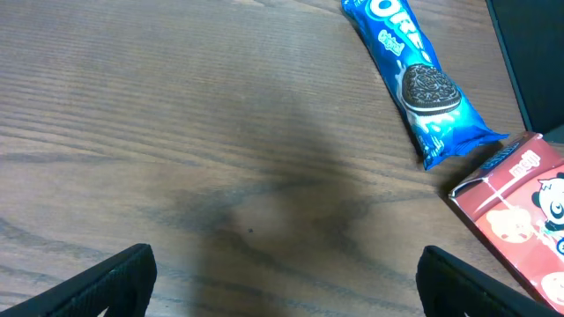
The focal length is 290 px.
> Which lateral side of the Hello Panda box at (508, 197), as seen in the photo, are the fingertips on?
left
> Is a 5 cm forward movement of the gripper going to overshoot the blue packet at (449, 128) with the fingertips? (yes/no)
no
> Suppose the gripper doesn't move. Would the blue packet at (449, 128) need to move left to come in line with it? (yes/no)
yes
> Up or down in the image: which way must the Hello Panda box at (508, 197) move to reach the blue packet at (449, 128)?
up
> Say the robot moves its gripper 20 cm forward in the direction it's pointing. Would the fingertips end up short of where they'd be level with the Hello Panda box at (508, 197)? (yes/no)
no
